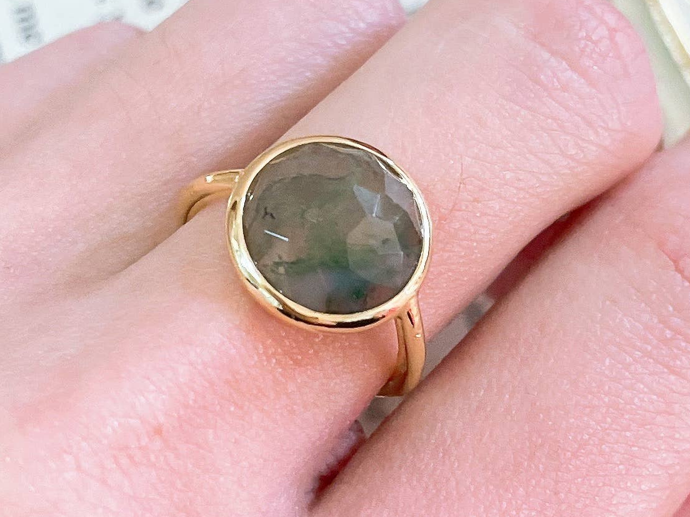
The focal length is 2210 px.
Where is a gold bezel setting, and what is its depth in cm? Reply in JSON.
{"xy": [269, 287], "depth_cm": 14.9}
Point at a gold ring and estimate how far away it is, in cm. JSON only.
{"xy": [329, 239], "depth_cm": 14.8}
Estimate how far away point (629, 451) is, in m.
0.160
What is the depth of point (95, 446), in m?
0.149
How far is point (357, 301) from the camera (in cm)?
14.9
